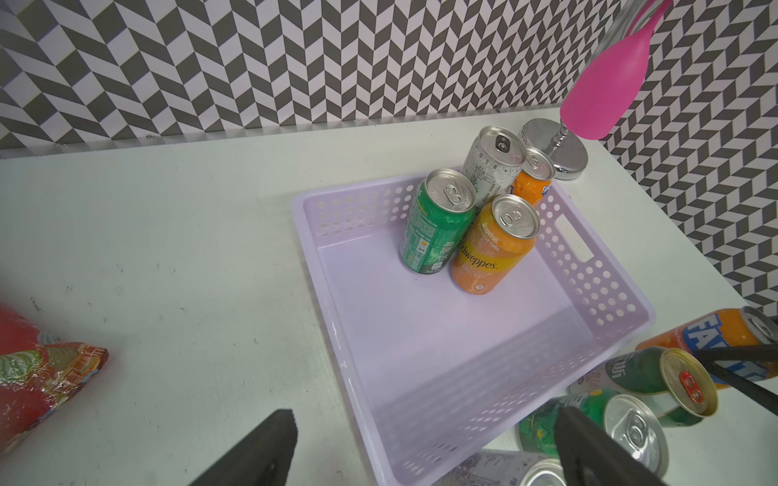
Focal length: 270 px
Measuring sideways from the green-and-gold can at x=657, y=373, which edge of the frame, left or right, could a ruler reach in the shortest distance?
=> right
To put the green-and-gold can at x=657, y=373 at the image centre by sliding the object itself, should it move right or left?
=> left
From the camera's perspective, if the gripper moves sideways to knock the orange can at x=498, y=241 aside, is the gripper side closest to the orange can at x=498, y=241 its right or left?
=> right
